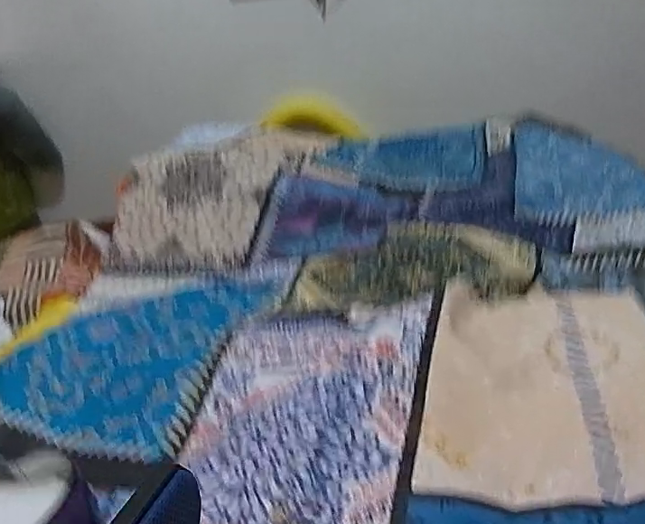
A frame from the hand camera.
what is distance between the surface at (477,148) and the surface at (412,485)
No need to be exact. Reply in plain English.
The distance is about 689mm.
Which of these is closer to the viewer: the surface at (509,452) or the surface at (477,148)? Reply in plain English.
That would be the surface at (509,452).
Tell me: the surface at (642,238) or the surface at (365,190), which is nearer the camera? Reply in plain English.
The surface at (642,238).
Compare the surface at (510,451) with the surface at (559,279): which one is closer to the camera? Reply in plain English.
The surface at (510,451).
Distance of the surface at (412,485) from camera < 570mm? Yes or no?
yes
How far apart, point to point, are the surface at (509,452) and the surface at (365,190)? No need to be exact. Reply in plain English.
547mm
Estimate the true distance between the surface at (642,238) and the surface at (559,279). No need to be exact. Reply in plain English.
Looks like 159mm.
